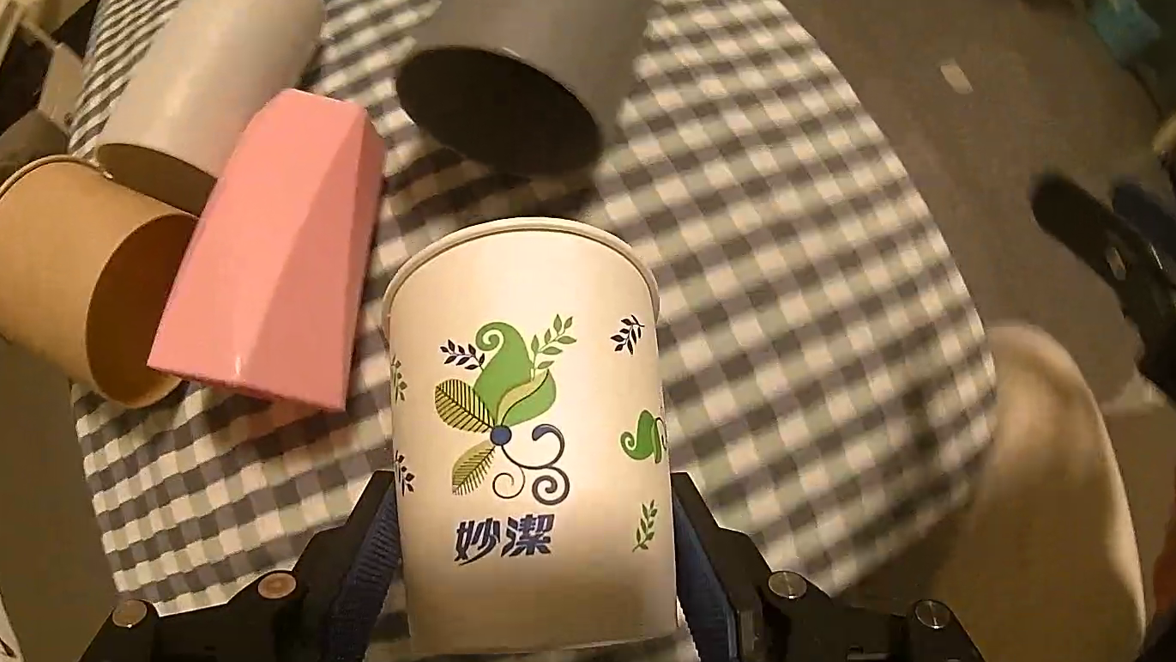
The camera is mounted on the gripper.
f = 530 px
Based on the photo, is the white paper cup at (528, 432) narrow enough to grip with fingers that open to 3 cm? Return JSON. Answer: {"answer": false}
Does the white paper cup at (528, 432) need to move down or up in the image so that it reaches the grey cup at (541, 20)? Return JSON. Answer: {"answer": "up"}
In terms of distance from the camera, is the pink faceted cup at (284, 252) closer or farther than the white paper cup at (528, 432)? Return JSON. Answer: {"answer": "farther"}
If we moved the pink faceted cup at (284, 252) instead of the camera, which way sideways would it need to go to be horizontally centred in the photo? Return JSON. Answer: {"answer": "right"}
